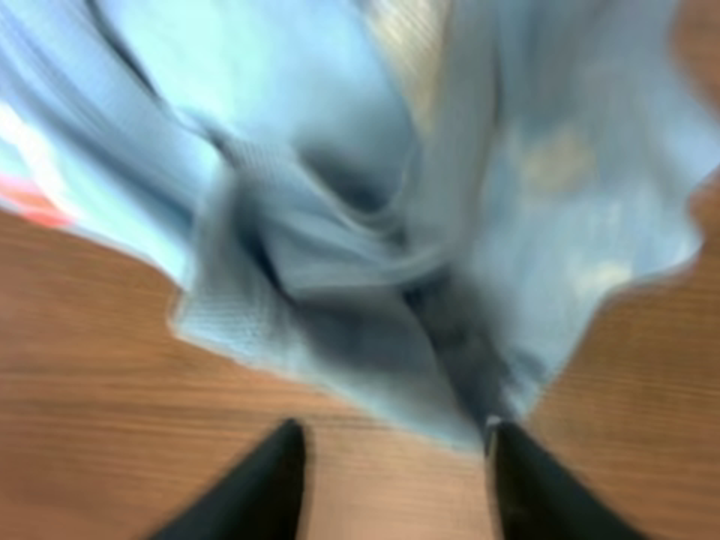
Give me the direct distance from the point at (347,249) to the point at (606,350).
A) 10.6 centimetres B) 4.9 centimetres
A
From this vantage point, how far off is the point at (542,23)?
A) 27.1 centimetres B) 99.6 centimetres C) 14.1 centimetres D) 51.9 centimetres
C
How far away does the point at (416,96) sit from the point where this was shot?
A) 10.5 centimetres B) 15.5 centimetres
B
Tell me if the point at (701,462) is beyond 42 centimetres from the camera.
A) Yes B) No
B
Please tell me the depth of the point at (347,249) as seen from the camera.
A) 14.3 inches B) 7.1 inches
B
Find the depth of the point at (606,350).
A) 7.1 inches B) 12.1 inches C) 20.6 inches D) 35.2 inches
A
